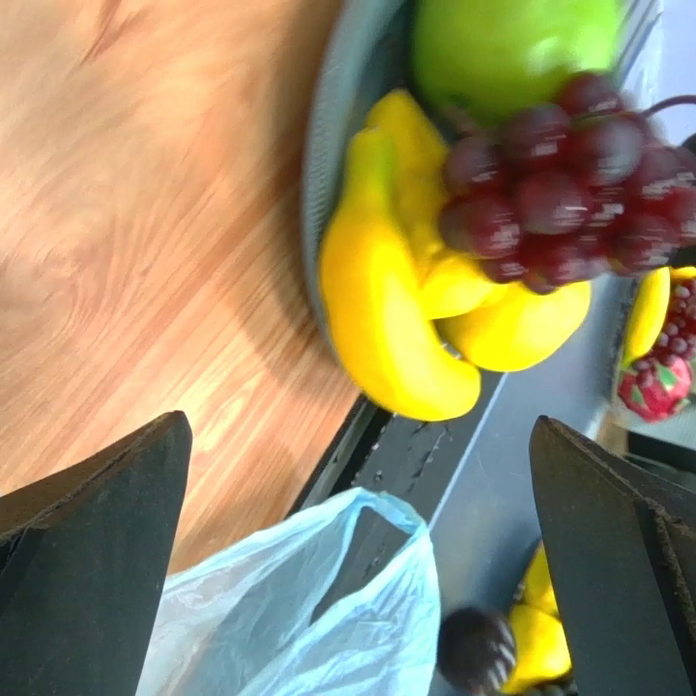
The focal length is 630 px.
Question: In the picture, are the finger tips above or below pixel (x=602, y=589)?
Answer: above

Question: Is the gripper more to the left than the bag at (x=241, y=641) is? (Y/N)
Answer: N

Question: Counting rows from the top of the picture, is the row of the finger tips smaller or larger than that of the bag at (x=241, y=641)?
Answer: smaller

